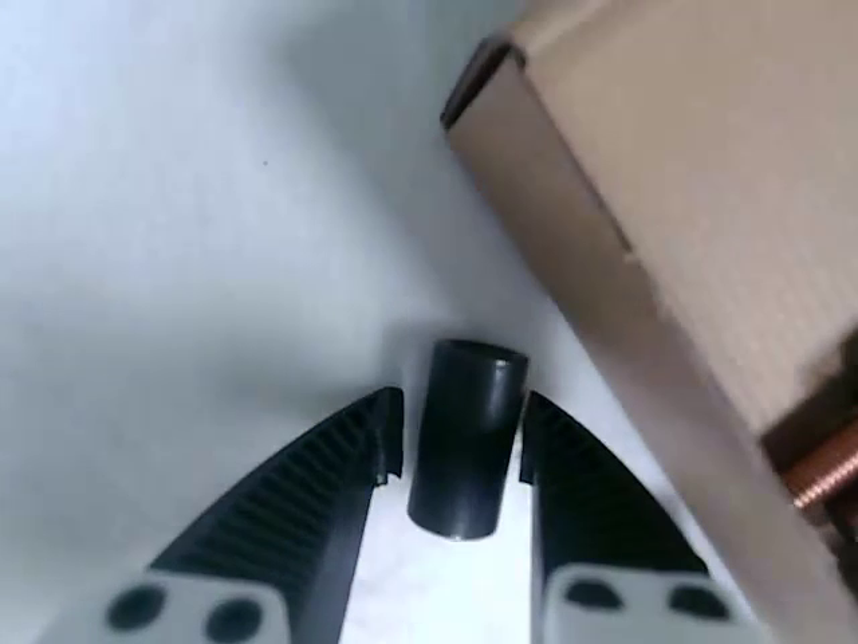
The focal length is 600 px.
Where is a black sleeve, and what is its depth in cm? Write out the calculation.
Pixel: (465, 435)
Endpoints: (418, 432), (511, 448)
Size in the image = sqrt((511 - 418)^2 + (448 - 432)^2) = 94 px
True size ≈ 2.0 cm
Depth = focal length * true size / size in the image = 600 * 2.0 / 94 = 12.8 cm
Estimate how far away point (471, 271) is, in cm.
13.3
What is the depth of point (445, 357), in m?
0.13
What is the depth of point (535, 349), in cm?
13.8
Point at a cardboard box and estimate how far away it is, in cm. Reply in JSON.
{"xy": [697, 201], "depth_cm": 11.6}
